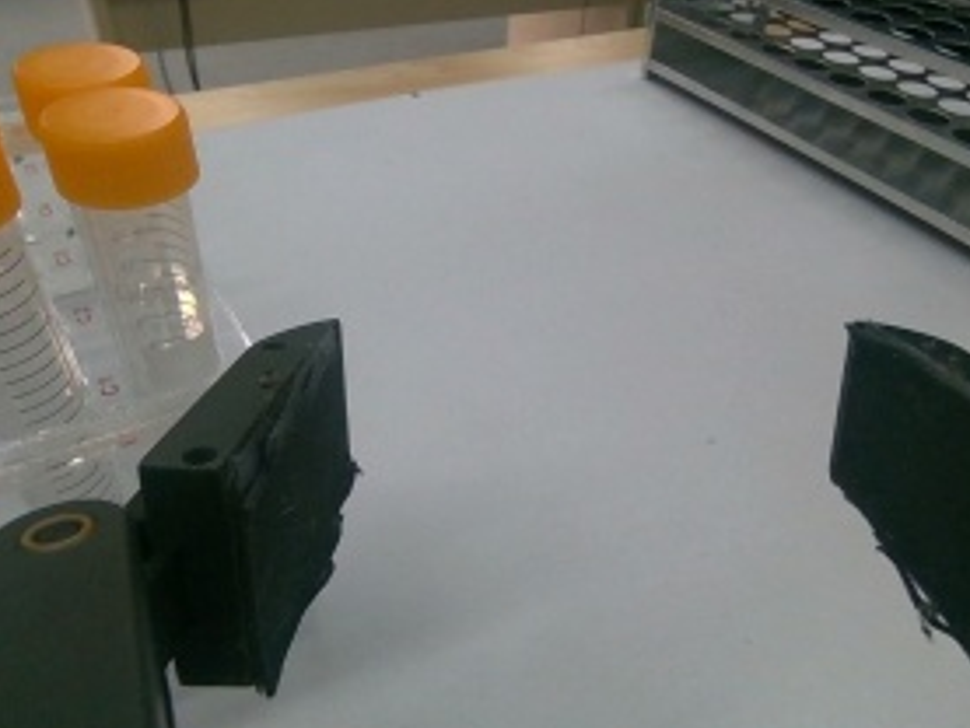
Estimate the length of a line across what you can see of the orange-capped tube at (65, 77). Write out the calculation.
True size ≈ 2.0 cm
Opposite edges: (20, 96), (130, 52)
Size in the image = √((130 - 20)² + (96 - 52)²) = 118 px
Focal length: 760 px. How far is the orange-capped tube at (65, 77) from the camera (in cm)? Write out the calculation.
Distance = focal length · true size / size in the image = 760 · 2.0 / 118 = 12.9 cm
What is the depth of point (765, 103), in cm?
40.9
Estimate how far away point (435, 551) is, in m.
0.203
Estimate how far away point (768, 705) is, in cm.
17.6
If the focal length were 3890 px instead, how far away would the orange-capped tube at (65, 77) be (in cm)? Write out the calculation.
Distance = focal length · true size / size in the image = 3890 · 2.0 / 118 = 65.9 cm
